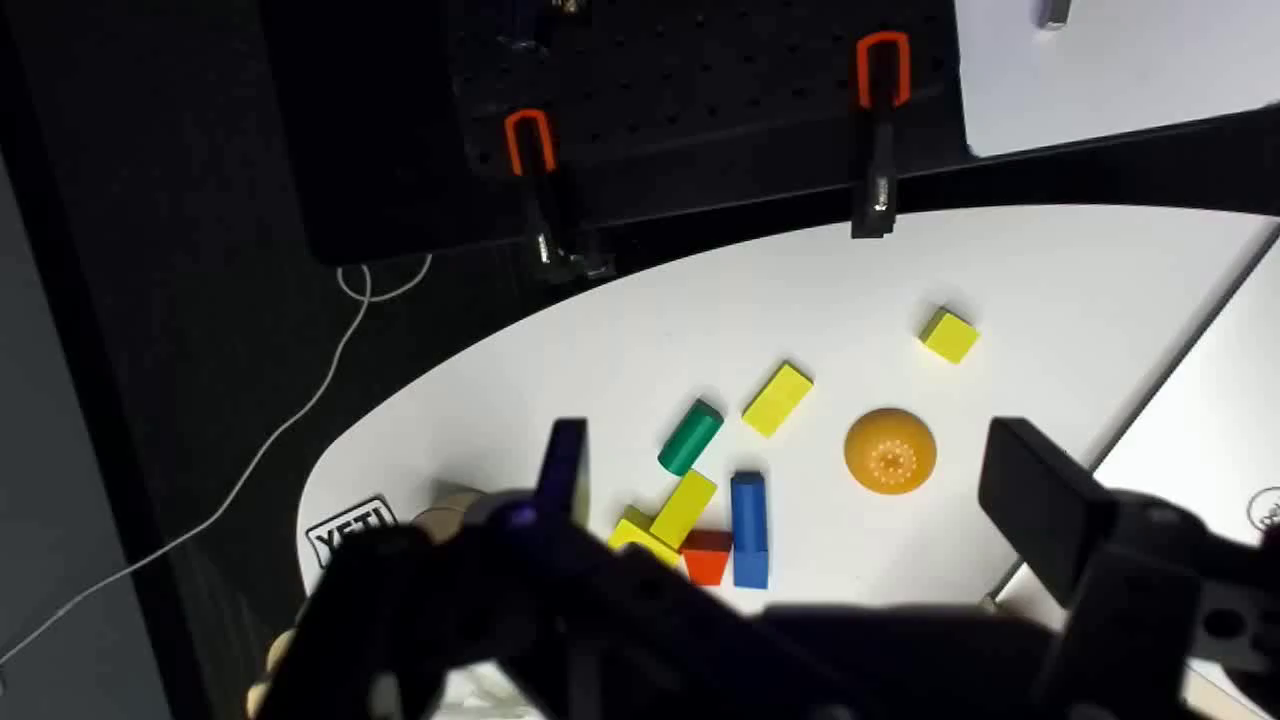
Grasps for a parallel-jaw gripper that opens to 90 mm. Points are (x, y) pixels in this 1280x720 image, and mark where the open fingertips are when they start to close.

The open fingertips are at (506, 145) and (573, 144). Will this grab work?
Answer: Yes

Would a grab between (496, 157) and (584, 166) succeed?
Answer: Yes

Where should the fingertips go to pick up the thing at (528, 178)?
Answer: [[512, 190], [575, 187]]

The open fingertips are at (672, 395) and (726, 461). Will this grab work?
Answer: Yes

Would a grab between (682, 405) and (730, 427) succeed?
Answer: Yes

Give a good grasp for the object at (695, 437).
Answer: [[665, 420], [715, 455]]

